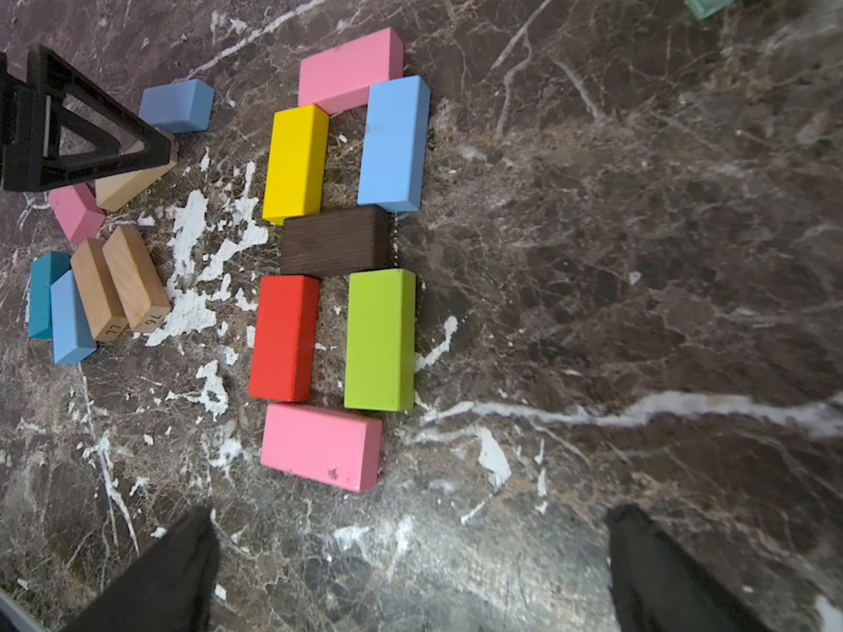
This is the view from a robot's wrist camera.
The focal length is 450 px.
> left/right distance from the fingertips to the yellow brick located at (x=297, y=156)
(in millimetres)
65 mm to the left, approximately.
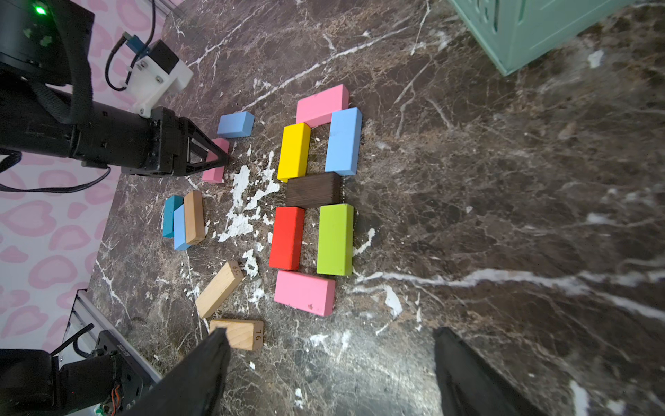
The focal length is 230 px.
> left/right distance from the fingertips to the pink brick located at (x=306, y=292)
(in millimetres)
24 mm to the left, approximately.
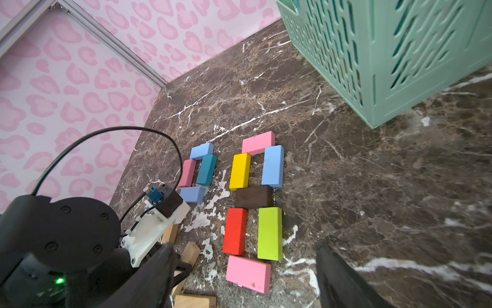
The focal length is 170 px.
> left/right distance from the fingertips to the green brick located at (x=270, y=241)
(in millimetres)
33 mm to the right, approximately.
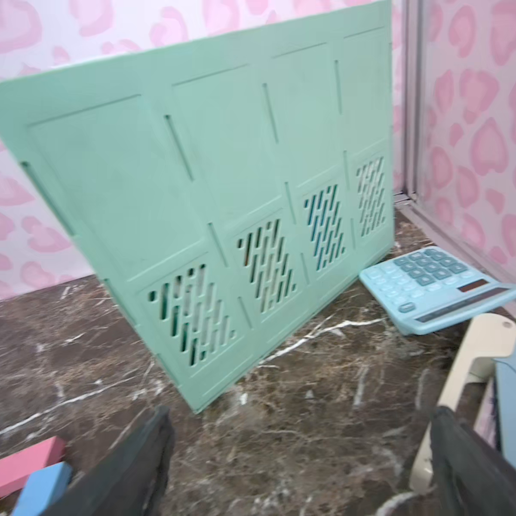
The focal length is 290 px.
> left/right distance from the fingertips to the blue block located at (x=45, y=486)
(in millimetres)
221 mm to the left, approximately.
